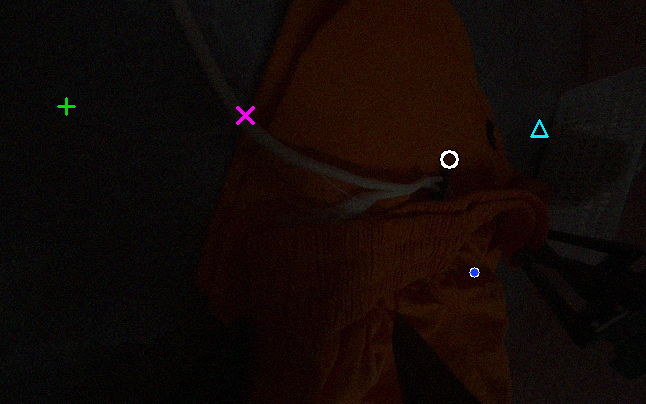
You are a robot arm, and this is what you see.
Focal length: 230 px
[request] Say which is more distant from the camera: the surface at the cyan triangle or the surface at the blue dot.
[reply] In this photo, of the surface at the cyan triangle and the surface at the blue dot, the more distant one is the surface at the cyan triangle.
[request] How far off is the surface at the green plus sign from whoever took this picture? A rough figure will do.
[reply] In this image, the depth of the surface at the green plus sign is roughly 0.06 m.
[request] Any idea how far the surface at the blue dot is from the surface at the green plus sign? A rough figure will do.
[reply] distance from the surface at the blue dot to the surface at the green plus sign is roughly 0.26 m
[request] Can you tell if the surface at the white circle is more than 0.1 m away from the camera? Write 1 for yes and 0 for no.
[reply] 1
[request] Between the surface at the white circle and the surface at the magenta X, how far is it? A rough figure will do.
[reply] Straight-line distance, the surface at the magenta X to the surface at the white circle: 0.18 m.
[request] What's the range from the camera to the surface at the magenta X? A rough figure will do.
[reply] The range from the camera to the surface at the magenta X is 0.08 m.
